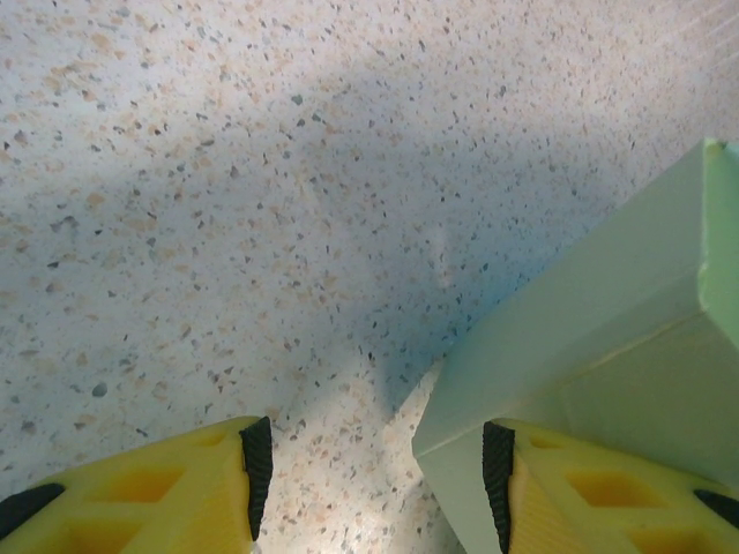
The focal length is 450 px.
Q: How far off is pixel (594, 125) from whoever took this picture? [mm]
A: I'd estimate 246 millimeters.
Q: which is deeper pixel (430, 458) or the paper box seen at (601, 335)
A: Pixel (430, 458), it's more distant.
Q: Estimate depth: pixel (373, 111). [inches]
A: It's 6.8 inches away.
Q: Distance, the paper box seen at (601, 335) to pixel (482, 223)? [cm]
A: 11.4 centimeters or so.
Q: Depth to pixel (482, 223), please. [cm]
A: It's 18.7 centimeters away.
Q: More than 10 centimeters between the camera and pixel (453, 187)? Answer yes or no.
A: Yes
